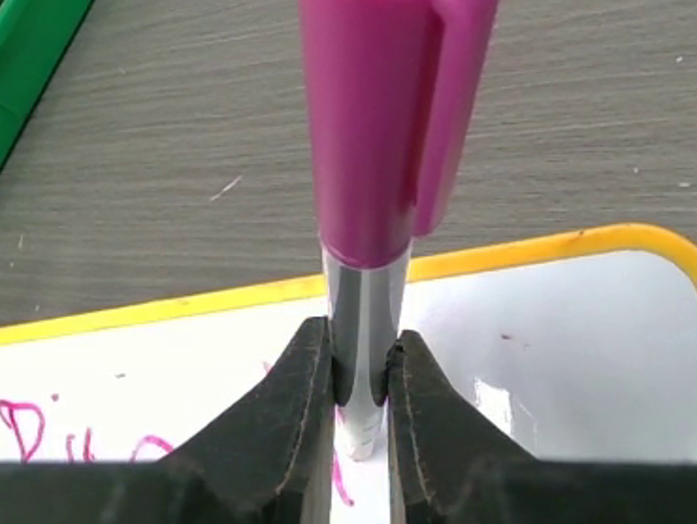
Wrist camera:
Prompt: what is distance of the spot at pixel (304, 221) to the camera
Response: Maybe 40.1cm.

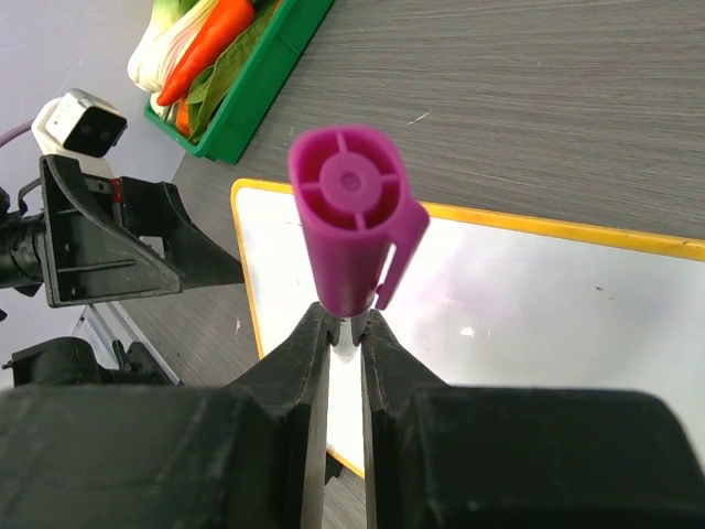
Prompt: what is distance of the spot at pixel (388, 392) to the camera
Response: Maybe 7.5cm.

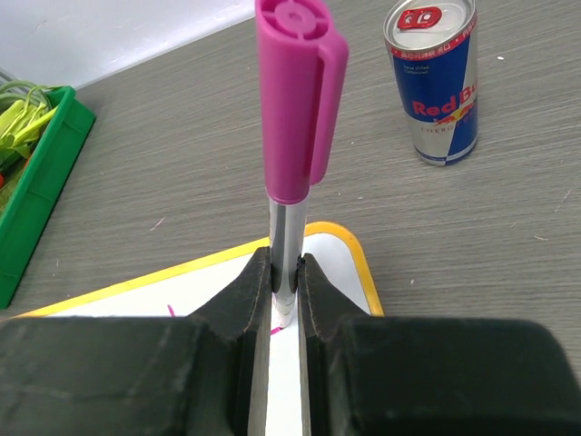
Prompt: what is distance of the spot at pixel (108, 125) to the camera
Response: Maybe 58.4cm.

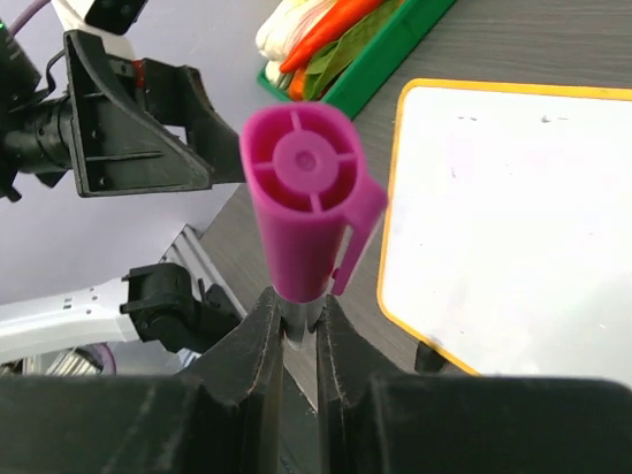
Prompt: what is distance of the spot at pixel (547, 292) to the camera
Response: Maybe 28.5cm.

